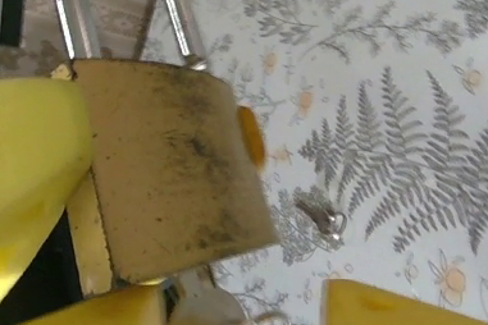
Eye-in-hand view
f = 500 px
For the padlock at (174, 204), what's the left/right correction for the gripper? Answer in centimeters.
Left: 1.2 cm.

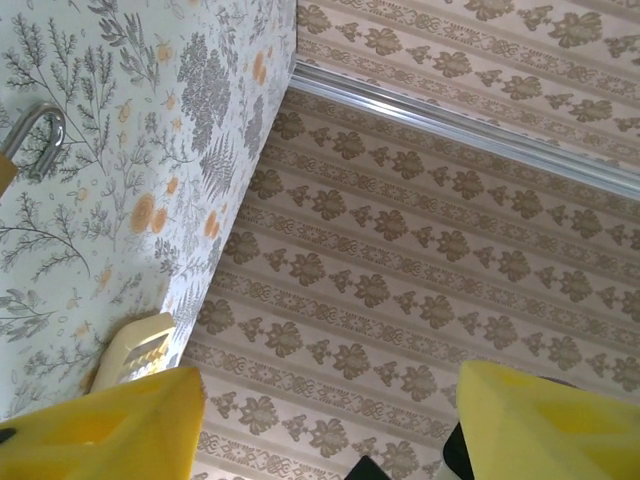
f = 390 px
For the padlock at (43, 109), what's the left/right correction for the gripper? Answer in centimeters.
Left: 14.6 cm.

